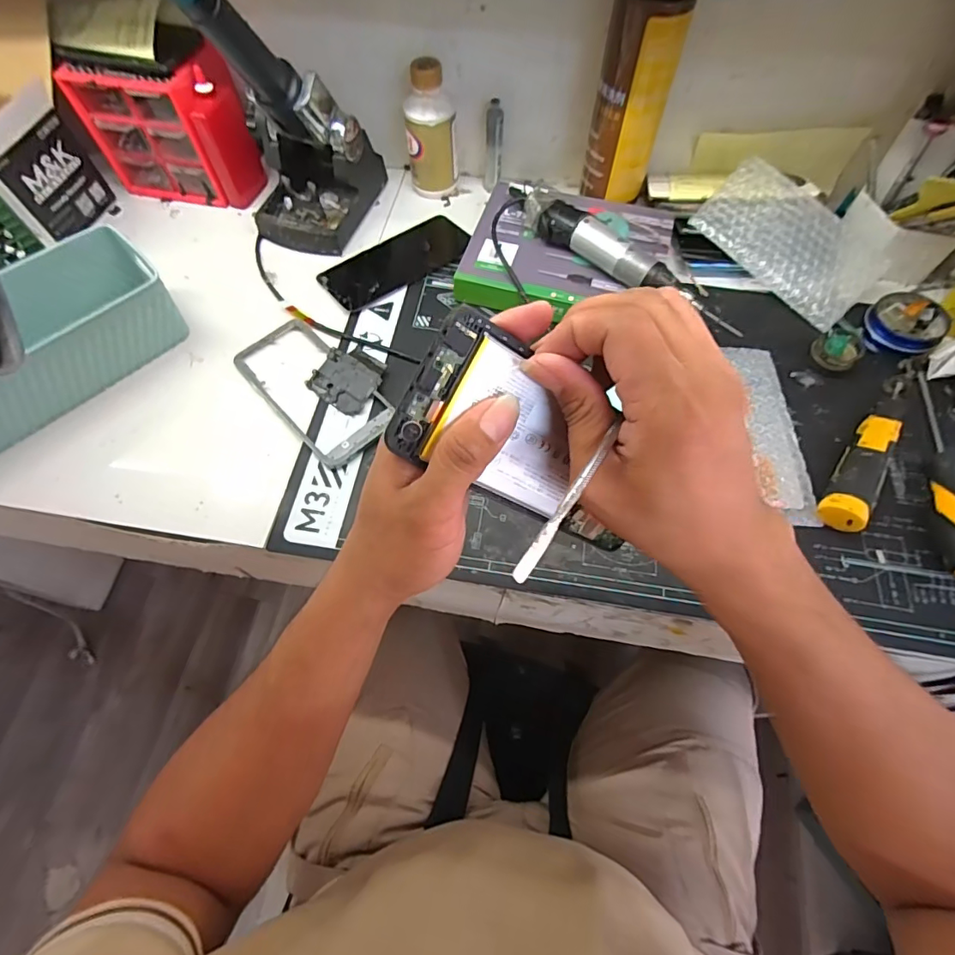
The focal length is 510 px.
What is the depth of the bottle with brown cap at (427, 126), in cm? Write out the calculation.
Edges: (426, 55), (432, 197)
Actual size ≈ 14.9 cm
Apparent size = √((432 - 426)² + (197 - 55)²) = 142 px
Distance = focal length × actual size / apparent size = 510 × 14.9 / 142 = 53.5 cm
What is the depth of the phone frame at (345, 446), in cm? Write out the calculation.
Edges: (265, 335), (366, 448)
Actual size ≈ 13.5 cm
Apparent size = √((366 - 265)² + (448 - 335)²) = 152 px
Distance = focal length × actual size / apparent size = 510 × 13.5 / 152 = 45.3 cm
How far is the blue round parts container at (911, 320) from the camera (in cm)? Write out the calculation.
Edges: (862, 323), (950, 323)
Actual size ≈ 8.1 cm
Apparent size = 950 - 862 = 88 px
Distance = focal length × actual size / apparent size = 510 × 8.1 / 88 = 46.9 cm
